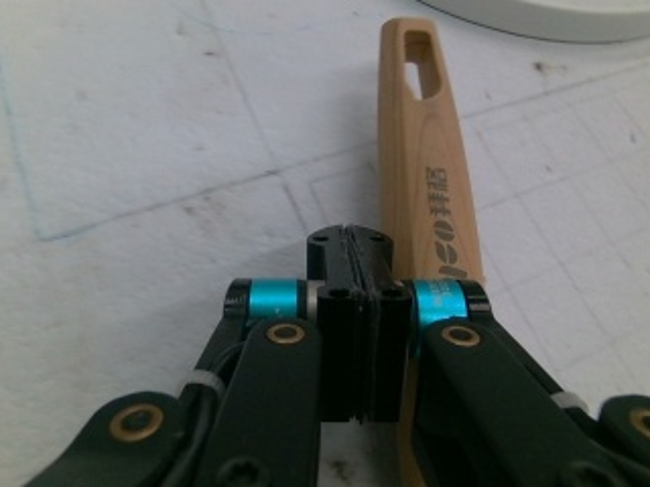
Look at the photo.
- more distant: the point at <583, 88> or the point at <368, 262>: The point at <583, 88>
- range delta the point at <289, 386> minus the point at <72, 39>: -7.5 cm
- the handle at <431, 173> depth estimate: 10.4 cm
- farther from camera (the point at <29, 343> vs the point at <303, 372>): The point at <29, 343>
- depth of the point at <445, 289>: 7.9 cm
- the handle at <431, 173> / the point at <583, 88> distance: 9.7 cm
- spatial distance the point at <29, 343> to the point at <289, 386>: 7.5 cm
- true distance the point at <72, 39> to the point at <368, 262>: 12.0 cm
